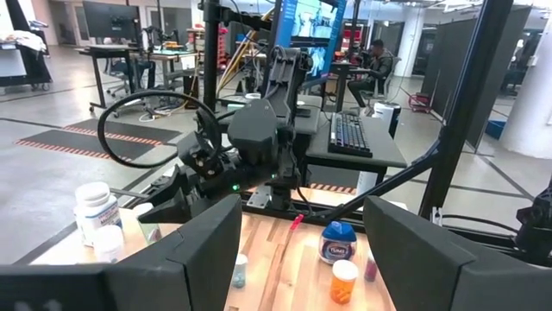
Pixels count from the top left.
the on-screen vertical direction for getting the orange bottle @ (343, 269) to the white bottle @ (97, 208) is up
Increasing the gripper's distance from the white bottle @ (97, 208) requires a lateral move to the right.
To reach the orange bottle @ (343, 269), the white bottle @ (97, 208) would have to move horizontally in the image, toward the right.
